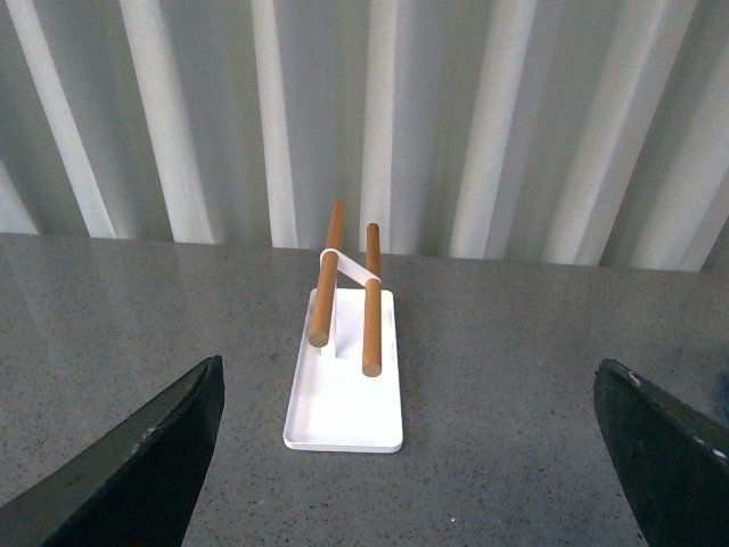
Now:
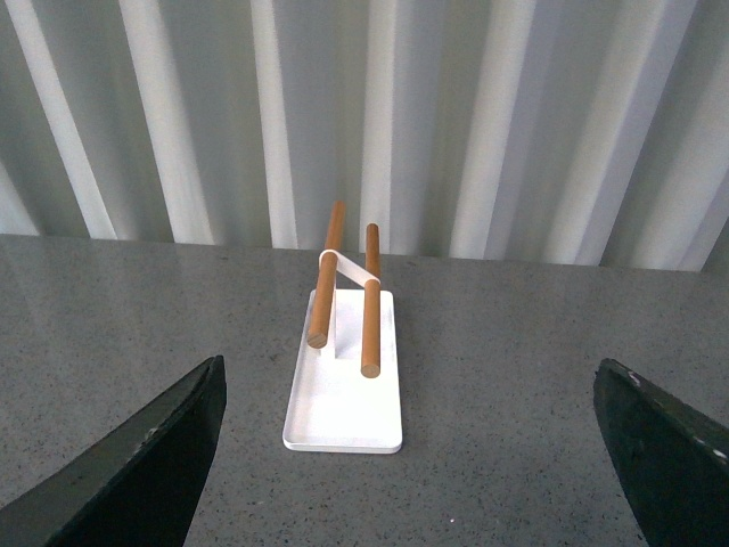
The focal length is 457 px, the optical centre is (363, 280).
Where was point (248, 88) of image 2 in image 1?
[249, 87]
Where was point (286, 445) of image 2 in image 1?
[286, 444]
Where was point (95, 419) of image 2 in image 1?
[95, 418]
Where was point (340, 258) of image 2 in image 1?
[340, 257]
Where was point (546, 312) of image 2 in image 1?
[546, 312]
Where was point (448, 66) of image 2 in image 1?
[448, 66]
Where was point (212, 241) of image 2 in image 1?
[212, 240]
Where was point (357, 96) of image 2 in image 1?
[357, 95]
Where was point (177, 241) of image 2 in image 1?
[176, 240]
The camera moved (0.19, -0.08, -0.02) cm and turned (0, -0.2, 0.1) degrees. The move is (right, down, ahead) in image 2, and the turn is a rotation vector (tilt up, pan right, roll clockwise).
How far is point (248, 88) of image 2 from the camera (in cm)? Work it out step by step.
Same point in image 1: (249, 87)
Lens distortion: small
Corrected for the turn = (249, 87) rotated by (0, 0.2, -0.1) degrees = (250, 87)
Disparity in x = 250 - 248 = 2 px, too small to triangulate
Estimated depth ≈ 60.8 cm
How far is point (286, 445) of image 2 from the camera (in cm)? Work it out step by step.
Same point in image 1: (286, 444)
Lens distortion: small
Corrected for the turn = (286, 444) rotated by (0, 0.2, -0.1) degrees = (288, 444)
Disparity in x = 288 - 286 = 2 px, too small to triangulate
Estimated depth ≈ 40.4 cm
